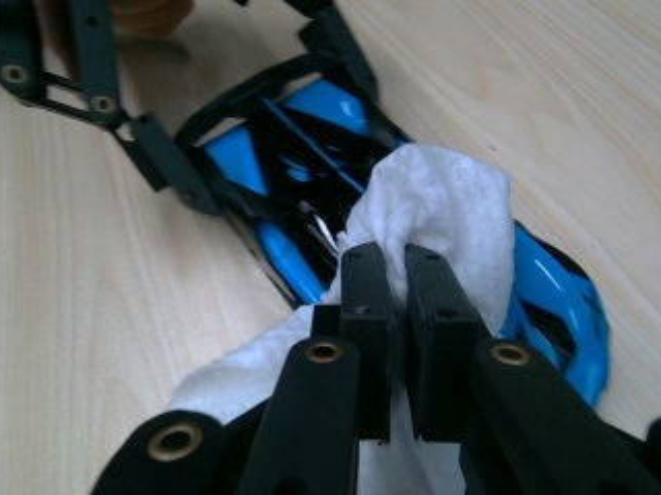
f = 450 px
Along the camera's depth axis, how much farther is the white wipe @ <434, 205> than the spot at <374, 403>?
Depth difference is 22 millimeters.
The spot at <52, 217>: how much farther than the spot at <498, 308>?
It's 89 millimeters farther away.
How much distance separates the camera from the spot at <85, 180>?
The spot at <85, 180> sits about 194 millimeters away.
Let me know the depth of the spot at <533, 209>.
I'd say 156 millimeters.
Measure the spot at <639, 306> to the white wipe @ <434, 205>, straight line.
Estimated: 86 millimeters.
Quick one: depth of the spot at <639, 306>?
It's 133 millimeters away.
